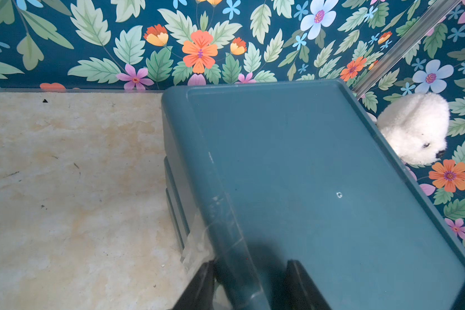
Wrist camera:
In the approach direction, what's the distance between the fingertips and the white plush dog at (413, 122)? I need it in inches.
10.4 inches

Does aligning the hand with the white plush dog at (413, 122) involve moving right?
yes

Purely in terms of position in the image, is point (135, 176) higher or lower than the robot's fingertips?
higher

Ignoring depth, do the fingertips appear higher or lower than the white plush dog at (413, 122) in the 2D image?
lower

